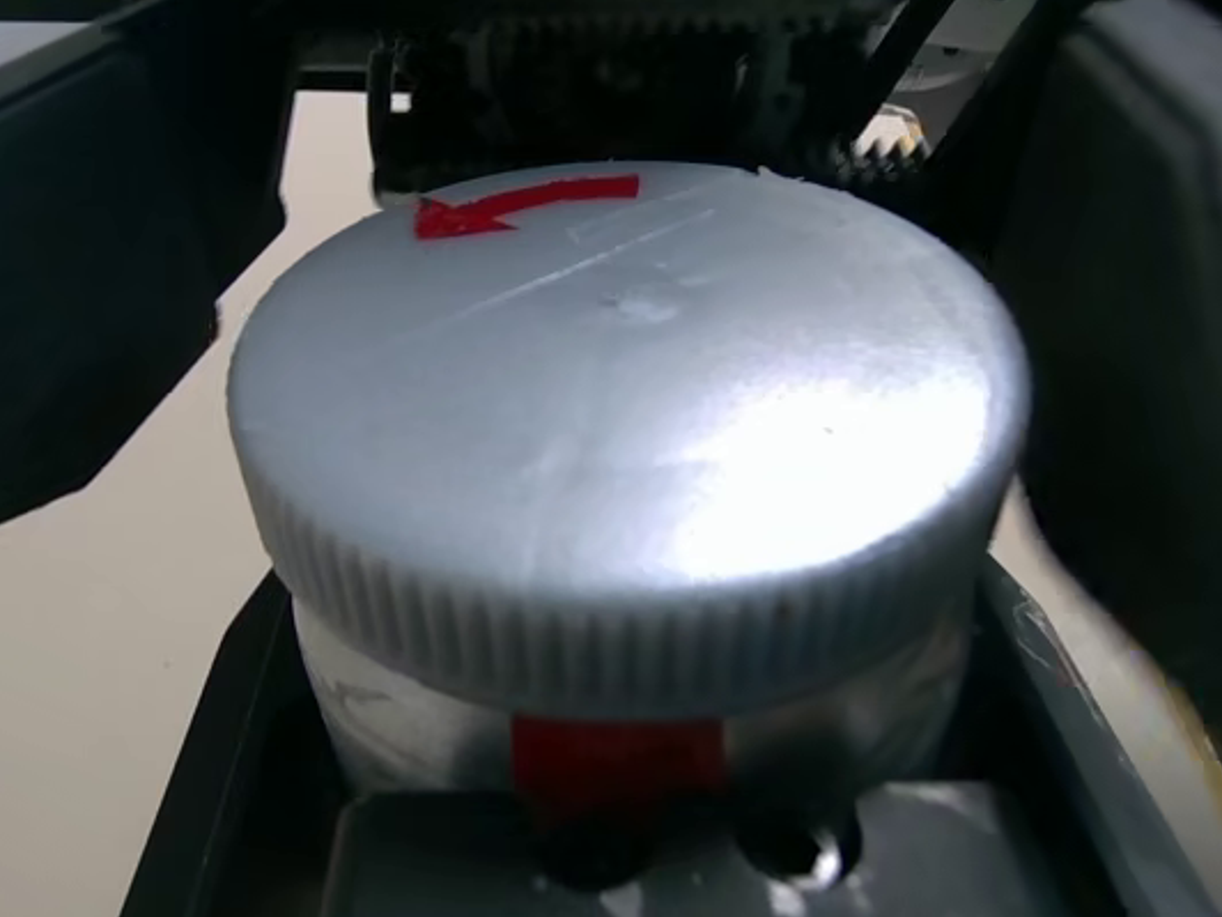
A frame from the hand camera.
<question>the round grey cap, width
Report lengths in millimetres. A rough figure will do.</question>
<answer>55 millimetres</answer>
